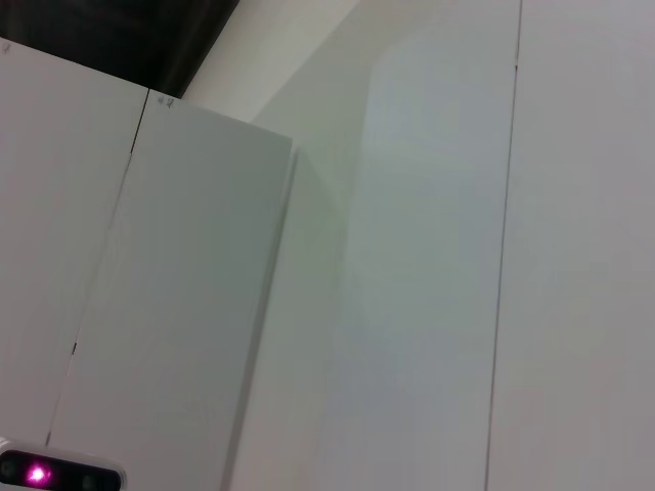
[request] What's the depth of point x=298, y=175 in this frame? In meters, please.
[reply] Close to 1.331 meters.
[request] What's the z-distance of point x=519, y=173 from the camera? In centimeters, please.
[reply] I'd say 69.5 centimeters.
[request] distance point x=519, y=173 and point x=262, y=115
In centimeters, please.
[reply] Just about 111.8 centimeters.
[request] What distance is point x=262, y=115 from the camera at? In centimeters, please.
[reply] I'd say 169.9 centimeters.
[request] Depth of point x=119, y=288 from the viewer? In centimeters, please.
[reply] Somewhere near 124.7 centimeters.
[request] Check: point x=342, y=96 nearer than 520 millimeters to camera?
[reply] no
